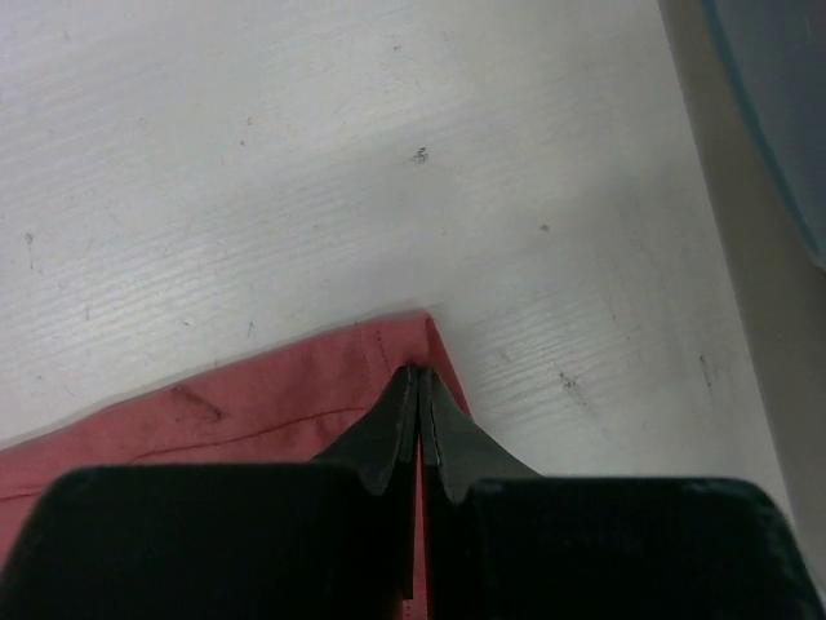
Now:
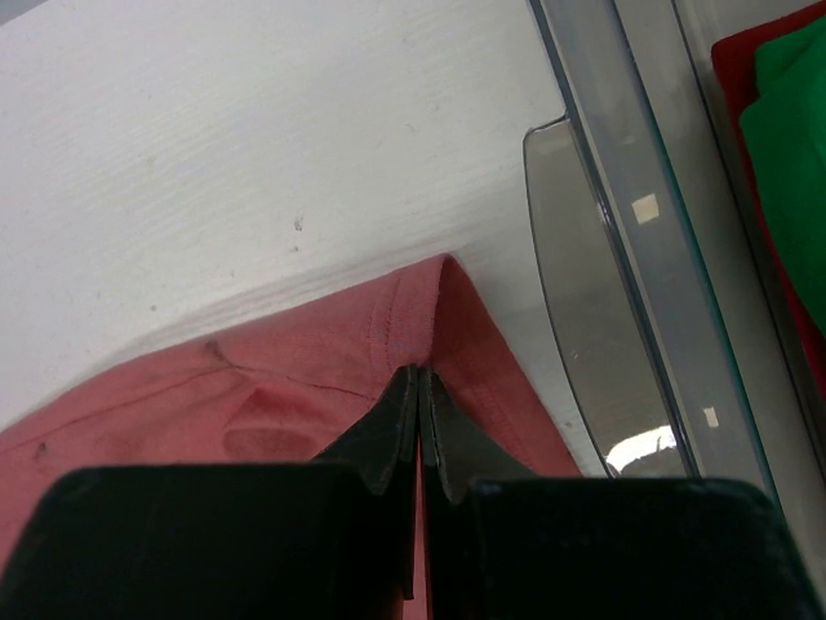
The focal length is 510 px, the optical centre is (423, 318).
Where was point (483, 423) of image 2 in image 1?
moved
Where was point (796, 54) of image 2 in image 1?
out of view
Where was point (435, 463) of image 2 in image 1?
on the gripper
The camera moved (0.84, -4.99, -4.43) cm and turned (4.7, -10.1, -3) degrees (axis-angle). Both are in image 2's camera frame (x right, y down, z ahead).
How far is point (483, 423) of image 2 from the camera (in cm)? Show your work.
In image 1: it moved, so can't triangulate
Depth by eye: about 17.8 cm
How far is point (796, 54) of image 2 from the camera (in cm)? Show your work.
In image 1: out of view, so can't triangulate
Depth by eye: about 12.5 cm
